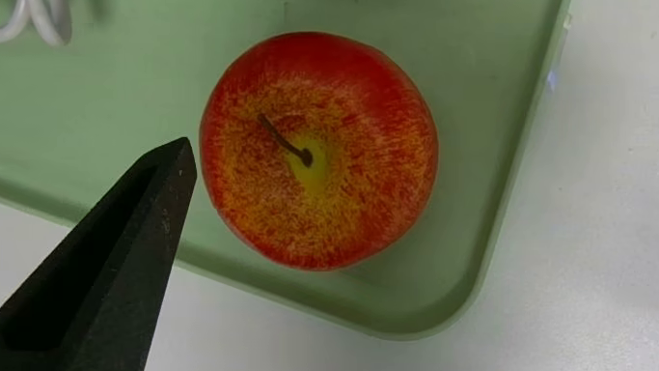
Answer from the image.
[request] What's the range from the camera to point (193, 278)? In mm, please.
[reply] 277 mm, roughly.
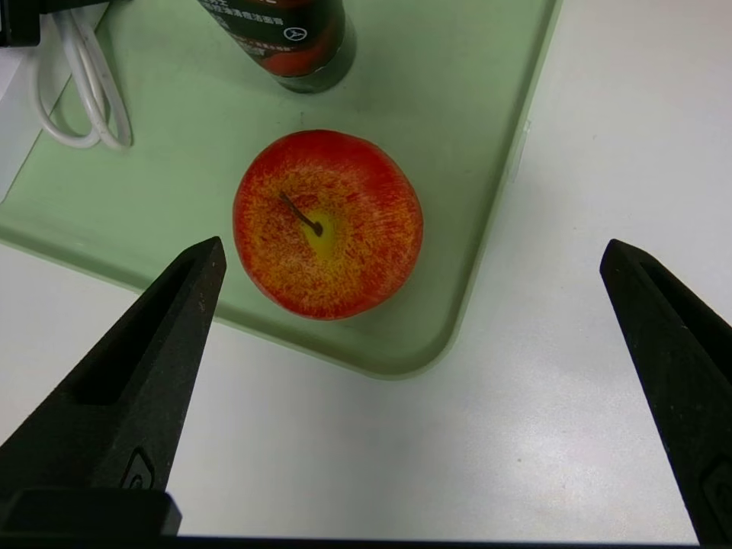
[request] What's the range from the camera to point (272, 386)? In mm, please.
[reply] 265 mm, roughly.
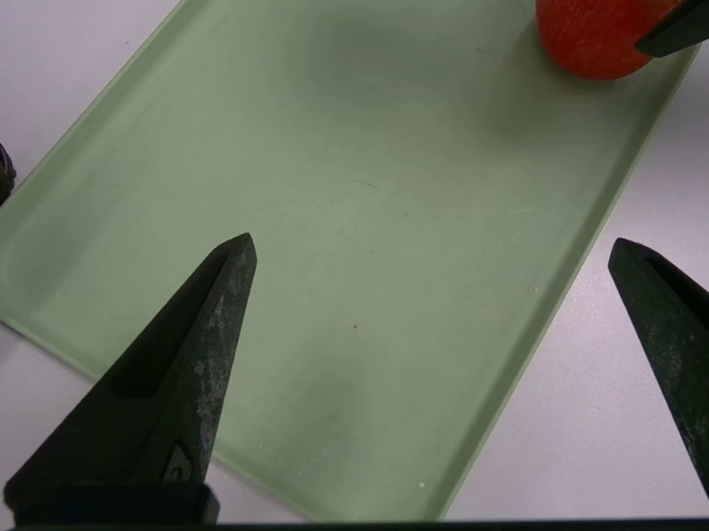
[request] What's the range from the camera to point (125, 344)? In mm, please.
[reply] 253 mm, roughly.
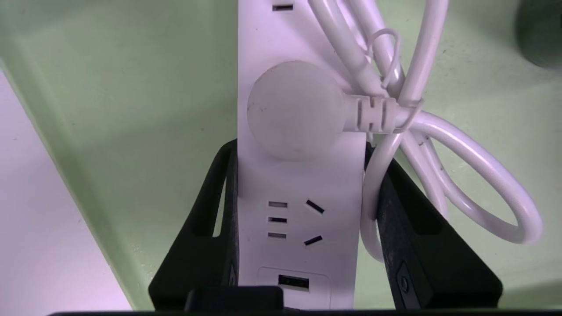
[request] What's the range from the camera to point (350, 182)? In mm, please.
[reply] 114 mm, roughly.
